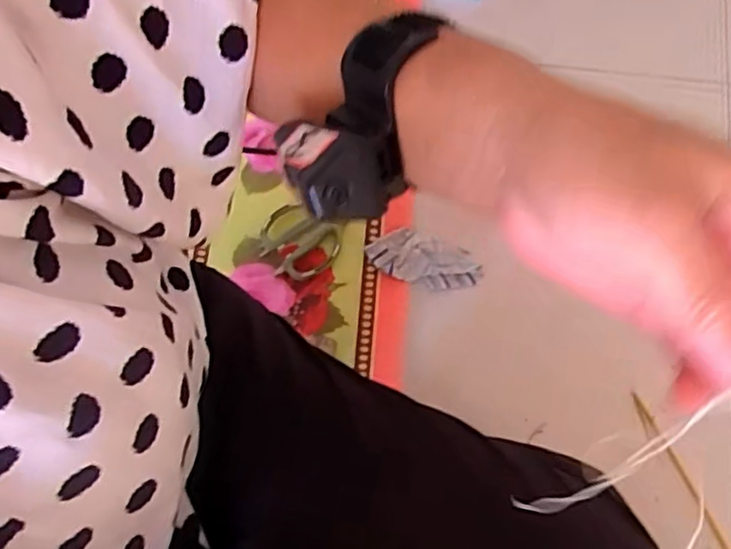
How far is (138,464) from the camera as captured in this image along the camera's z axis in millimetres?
285

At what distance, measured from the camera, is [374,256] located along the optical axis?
0.792 meters

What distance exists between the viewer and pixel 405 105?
23.8 centimetres

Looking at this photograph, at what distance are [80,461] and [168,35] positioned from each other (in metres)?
0.174

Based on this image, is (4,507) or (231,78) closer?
(4,507)

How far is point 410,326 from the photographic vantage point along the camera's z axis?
31.56 inches

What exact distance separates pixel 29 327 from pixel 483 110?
0.564ft

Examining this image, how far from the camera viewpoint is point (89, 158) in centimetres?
24.5

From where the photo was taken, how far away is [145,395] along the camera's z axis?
27.9cm

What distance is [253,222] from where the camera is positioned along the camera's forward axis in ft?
2.757

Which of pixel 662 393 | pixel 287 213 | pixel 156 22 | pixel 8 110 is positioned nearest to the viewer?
pixel 8 110

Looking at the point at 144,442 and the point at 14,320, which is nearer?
the point at 14,320

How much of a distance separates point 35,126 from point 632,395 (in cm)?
69.4

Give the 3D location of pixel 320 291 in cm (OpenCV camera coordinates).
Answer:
(-5.5, 2.0, 78.9)

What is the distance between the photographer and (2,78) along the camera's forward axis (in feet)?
0.675

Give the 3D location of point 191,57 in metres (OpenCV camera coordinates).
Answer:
(-0.075, -0.095, 0.277)

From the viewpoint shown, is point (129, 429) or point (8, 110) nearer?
point (8, 110)

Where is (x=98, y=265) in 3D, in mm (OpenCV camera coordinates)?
(-115, -4, 279)

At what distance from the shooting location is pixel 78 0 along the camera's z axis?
0.228m

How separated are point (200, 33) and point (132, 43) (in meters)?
0.033

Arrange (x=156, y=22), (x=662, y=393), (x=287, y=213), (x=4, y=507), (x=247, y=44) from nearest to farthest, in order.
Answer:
1. (x=4, y=507)
2. (x=156, y=22)
3. (x=247, y=44)
4. (x=662, y=393)
5. (x=287, y=213)

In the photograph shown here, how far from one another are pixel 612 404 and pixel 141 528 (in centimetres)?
59.5
